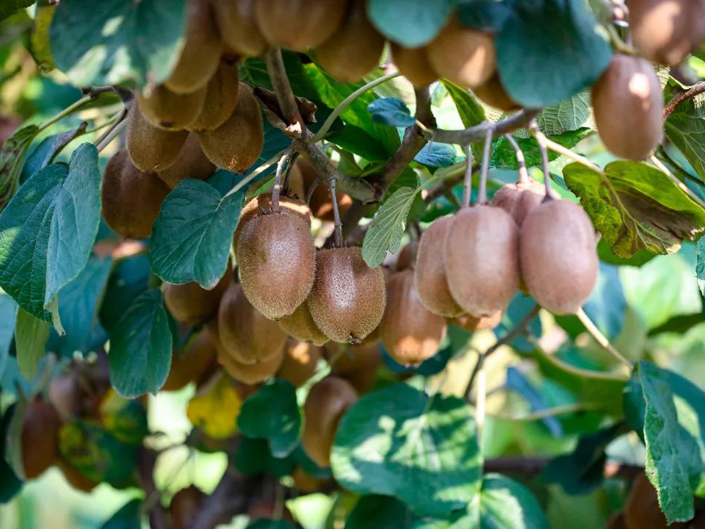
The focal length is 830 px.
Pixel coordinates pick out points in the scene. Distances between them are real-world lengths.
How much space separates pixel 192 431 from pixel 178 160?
694 mm

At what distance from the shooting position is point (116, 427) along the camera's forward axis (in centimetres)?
126

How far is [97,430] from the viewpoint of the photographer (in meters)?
1.21

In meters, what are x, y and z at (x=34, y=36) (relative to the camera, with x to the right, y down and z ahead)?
(-0.39, -0.28, 1.01)

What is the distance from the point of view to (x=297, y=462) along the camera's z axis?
1.25m

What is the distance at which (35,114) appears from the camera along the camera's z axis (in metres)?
1.64

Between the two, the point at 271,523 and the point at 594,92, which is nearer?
the point at 594,92

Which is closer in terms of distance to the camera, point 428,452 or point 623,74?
point 623,74

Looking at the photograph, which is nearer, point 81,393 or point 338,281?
point 338,281

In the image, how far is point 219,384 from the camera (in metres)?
1.17

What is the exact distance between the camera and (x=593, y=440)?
129 centimetres

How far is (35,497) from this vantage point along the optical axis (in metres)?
2.61

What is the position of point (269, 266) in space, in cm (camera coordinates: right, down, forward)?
(-6, 0, 62)

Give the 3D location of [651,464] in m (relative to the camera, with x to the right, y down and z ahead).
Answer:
(0.28, 0.19, 0.79)

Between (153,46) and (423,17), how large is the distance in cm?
15

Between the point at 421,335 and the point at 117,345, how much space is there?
12.9 inches

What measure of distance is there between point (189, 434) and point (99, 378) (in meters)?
0.18

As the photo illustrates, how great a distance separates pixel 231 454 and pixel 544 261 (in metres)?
0.93

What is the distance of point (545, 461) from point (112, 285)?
0.77 meters

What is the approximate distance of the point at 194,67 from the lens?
19.9 inches

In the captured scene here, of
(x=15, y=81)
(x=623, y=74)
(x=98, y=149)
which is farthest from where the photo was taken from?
(x=15, y=81)

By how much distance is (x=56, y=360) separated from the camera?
1.16 metres

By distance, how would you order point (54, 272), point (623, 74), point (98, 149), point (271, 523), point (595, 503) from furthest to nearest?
point (595, 503) → point (271, 523) → point (98, 149) → point (54, 272) → point (623, 74)
